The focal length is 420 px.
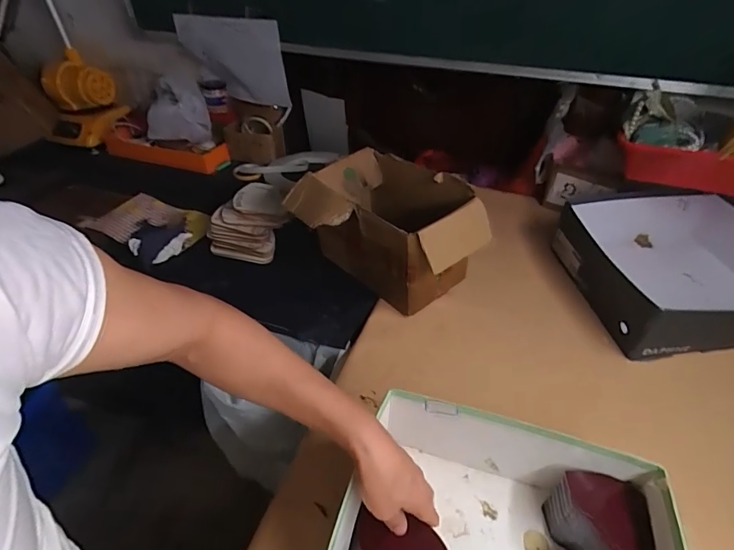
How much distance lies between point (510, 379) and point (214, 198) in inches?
37.94

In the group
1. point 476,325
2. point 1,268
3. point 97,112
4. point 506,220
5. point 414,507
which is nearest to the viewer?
point 1,268

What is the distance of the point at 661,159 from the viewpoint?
0.721 metres

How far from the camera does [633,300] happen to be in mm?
631

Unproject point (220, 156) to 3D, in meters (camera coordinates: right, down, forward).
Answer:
(-0.420, -0.340, 1.230)

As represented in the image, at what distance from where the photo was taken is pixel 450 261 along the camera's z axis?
2.067ft

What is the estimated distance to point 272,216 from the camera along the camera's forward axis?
83.5 centimetres

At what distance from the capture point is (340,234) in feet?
2.480

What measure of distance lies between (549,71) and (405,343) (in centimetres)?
67.8

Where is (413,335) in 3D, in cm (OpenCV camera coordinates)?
(7.9, 10.2, 69.8)

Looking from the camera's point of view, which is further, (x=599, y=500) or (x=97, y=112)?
(x=97, y=112)

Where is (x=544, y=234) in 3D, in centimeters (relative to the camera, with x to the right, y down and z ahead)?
(39.3, -8.9, 90.9)

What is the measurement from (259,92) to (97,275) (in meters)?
1.038

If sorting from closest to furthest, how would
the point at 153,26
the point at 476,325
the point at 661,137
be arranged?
the point at 476,325 < the point at 661,137 < the point at 153,26

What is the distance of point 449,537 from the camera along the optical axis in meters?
0.469

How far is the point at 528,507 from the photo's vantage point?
1.611 feet

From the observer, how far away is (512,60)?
857 millimetres

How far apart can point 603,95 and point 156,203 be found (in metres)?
1.046

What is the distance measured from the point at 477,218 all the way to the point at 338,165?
0.312 m

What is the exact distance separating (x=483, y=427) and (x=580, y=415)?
225 millimetres

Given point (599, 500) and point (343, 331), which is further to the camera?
point (343, 331)

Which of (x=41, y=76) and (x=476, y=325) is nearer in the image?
(x=476, y=325)

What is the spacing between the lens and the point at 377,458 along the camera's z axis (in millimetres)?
376
